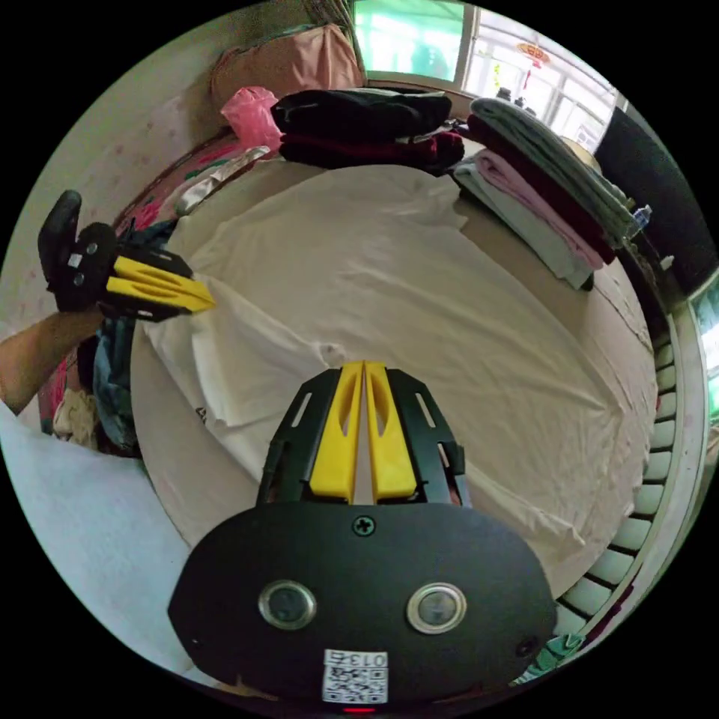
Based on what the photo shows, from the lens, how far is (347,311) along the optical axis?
0.294 metres

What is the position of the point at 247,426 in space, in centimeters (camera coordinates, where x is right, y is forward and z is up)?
(-15.6, 25.5, -8.2)

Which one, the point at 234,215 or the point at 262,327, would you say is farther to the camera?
the point at 234,215

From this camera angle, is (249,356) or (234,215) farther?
(234,215)

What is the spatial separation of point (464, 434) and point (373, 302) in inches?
8.92

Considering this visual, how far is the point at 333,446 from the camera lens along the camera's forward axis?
0.239ft

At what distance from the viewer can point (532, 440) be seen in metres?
0.250

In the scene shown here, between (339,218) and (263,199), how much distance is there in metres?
0.219

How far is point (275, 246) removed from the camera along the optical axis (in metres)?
0.325

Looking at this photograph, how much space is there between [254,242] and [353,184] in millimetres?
241

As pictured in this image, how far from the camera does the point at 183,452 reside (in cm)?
24.2

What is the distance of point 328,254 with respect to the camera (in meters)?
0.319

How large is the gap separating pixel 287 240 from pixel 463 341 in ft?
1.138

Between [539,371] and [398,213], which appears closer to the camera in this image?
[539,371]

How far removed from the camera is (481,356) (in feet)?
0.922

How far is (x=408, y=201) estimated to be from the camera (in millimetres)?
354

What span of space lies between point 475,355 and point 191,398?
17.27 inches

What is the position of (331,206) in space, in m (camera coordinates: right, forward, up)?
(-0.061, 0.354, 0.327)

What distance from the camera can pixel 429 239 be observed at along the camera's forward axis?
1.093 ft

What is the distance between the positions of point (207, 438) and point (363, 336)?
27.6 cm

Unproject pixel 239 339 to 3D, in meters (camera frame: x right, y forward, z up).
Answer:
(-0.184, 0.283, 0.040)
